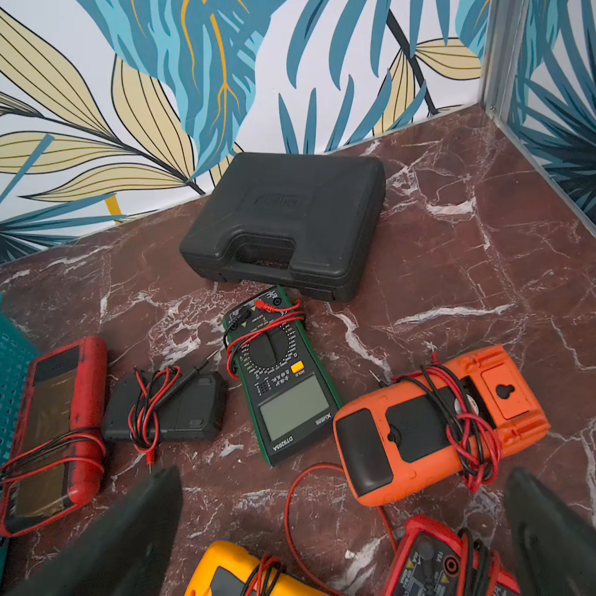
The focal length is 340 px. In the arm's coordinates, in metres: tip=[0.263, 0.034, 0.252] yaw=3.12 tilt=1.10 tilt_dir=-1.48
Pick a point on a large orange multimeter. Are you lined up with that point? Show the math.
Large orange multimeter: at (396, 450)
Where the gripper would land if lowered vertically: (395, 532)
Offset right in the image ≈ 0.009 m
Offset up in the image ≈ 0.049 m
Image right, in the arm's axes = (cos(yaw), sin(yaw)) = (cos(3.12), sin(3.12)) = (-1.000, 0.022)
Image up, in the arm's axes = (-sin(yaw), cos(yaw)) = (-0.022, -1.000)
Move = offset right × image right + offset up × image up = 0.009 × (-1.000, 0.022) + 0.049 × (-0.022, -1.000) = (-0.010, -0.049) m
Goal = tip + move = (0.263, 0.034) + (-0.010, -0.049) = (0.253, -0.015) m
Distance to move = √((-0.010)² + (-0.049)²) = 0.050 m
Lined up (within 0.02 m)? 0.050 ≥ 0.02, so no
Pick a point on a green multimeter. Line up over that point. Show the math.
Green multimeter: at (293, 396)
Where the gripper would land if lowered vertically: (395, 532)
Offset right in the image ≈ -0.090 m
Offset up in the image ≈ 0.105 m
Image right, in the arm's axes = (cos(yaw), sin(yaw)) = (cos(3.12), sin(3.12)) = (-1.000, 0.022)
Image up, in the arm's axes = (-sin(yaw), cos(yaw)) = (-0.022, -1.000)
Move = offset right × image right + offset up × image up = -0.090 × (-1.000, 0.022) + 0.105 × (-0.022, -1.000) = (0.088, -0.107) m
Goal = tip + move = (0.263, 0.034) + (0.088, -0.107) = (0.351, -0.073) m
Distance to move = √(0.088² + (-0.107)²) = 0.139 m
Lined up already (within 0.02 m)? 0.139 ≥ 0.02, so no
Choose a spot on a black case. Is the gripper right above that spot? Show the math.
Black case: at (283, 226)
Where the gripper would land if lowered vertically: (395, 532)
Offset right in the image ≈ -0.104 m
Offset up in the image ≈ 0.284 m
Image right, in the arm's axes = (cos(yaw), sin(yaw)) = (cos(3.12), sin(3.12)) = (-1.000, 0.022)
Image up, in the arm's axes = (-sin(yaw), cos(yaw)) = (-0.022, -1.000)
Move = offset right × image right + offset up × image up = -0.104 × (-1.000, 0.022) + 0.284 × (-0.022, -1.000) = (0.098, -0.286) m
Goal = tip + move = (0.263, 0.034) + (0.098, -0.286) = (0.361, -0.252) m
Distance to move = √(0.098² + (-0.286)²) = 0.302 m
Lined up (within 0.02 m)? 0.302 ≥ 0.02, so no
